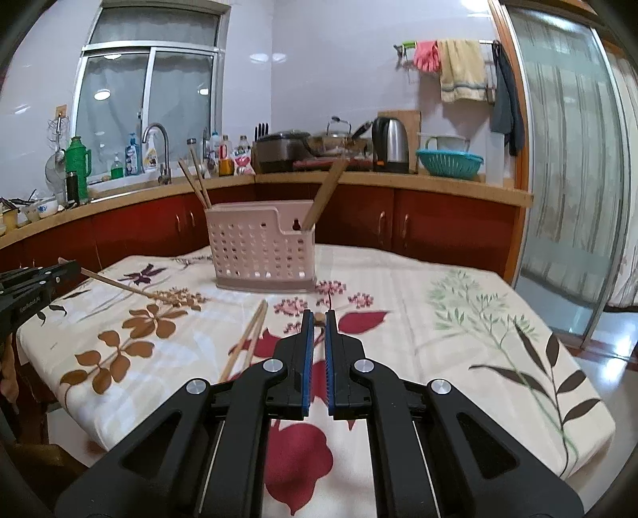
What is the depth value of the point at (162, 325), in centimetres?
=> Approx. 30.9 centimetres
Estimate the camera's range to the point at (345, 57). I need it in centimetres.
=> Approx. 118.4 centimetres
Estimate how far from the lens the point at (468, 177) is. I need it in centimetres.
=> Approx. 83.0 centimetres
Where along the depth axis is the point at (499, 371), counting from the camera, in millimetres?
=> Approx. 210 millimetres
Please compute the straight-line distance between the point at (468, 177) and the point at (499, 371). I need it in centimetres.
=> Approx. 86.6 centimetres
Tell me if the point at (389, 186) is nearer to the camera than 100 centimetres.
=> Yes
